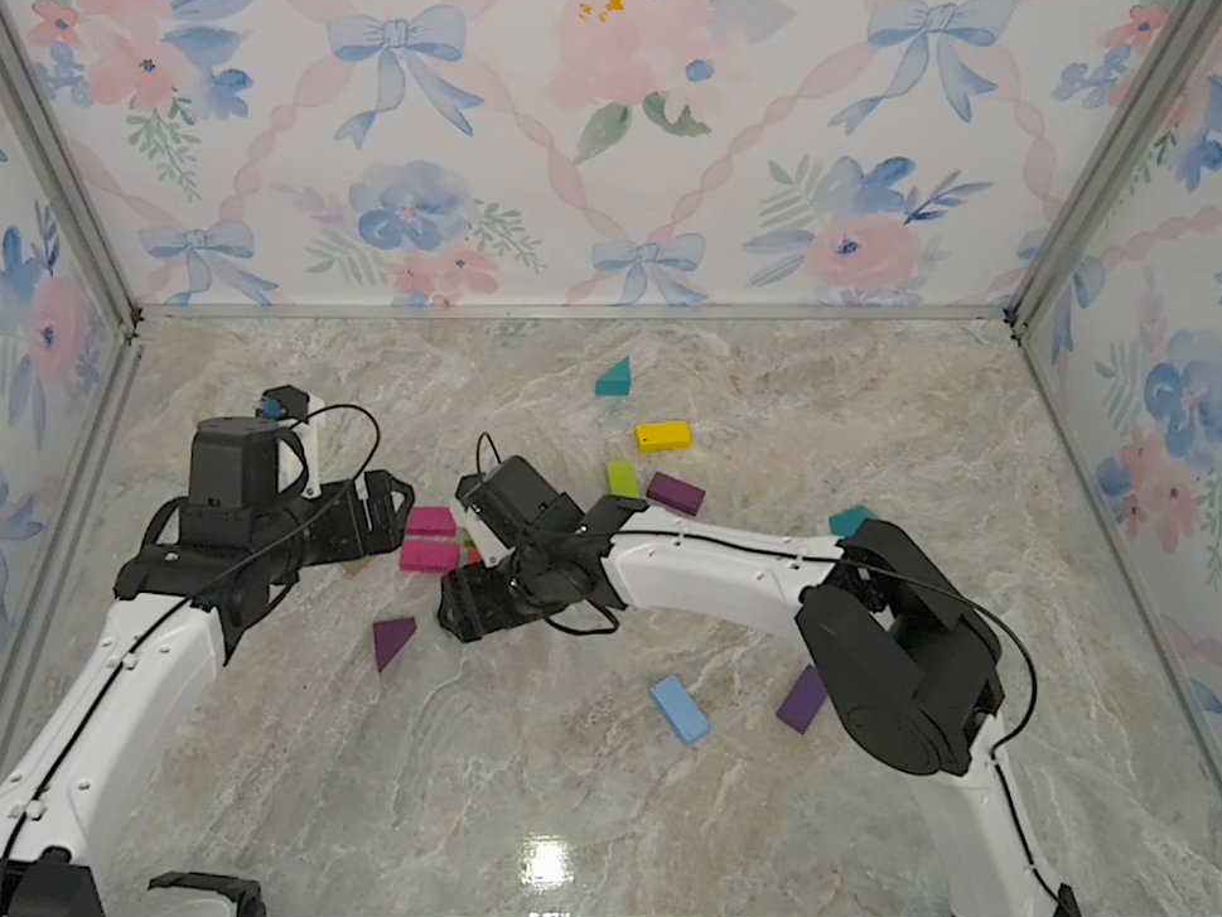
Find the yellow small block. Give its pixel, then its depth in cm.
(652, 439), 109.8 cm
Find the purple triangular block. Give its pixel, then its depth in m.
(389, 635), 0.942 m
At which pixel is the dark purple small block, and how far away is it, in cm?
(686, 497), 105.8 cm
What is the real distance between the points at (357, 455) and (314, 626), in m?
0.214
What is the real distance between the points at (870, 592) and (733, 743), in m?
0.347
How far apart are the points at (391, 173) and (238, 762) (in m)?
0.658
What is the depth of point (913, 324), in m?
1.227
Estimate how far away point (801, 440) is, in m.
1.112
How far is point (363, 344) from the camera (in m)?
1.202
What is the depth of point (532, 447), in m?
1.102
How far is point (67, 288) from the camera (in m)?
1.152
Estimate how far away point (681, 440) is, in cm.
109.1
